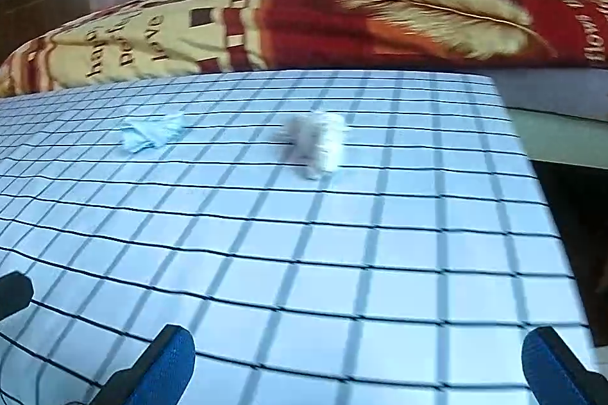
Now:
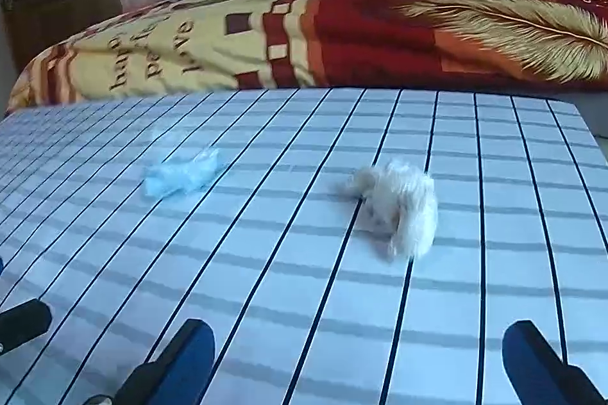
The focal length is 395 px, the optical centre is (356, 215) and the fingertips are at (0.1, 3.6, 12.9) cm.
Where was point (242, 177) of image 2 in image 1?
[201, 136]
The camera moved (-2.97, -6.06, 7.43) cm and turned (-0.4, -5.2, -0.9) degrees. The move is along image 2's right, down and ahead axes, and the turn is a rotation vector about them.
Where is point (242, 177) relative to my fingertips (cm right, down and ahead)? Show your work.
Match in image 1: (201, 136)
Lens distortion: too large to triangulate
Depth ≈ 34.7 cm
Right of the camera ≈ -10.4 cm
Down from the camera ≈ -3.5 cm
Offset = (right, down, depth) − fingertips = (-10.4, -3.5, 34.7) − (0.1, 3.6, 12.9) = (-10.5, -7.1, 21.8) cm
Is that point where the fingertips would close? no
